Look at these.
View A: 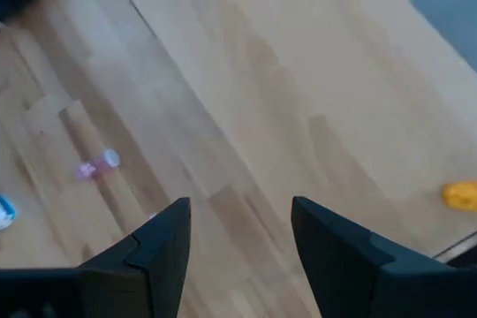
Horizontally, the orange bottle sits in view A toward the right.
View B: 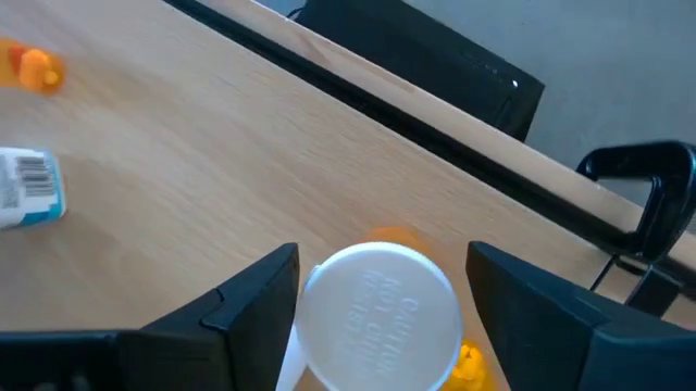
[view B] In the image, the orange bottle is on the left.
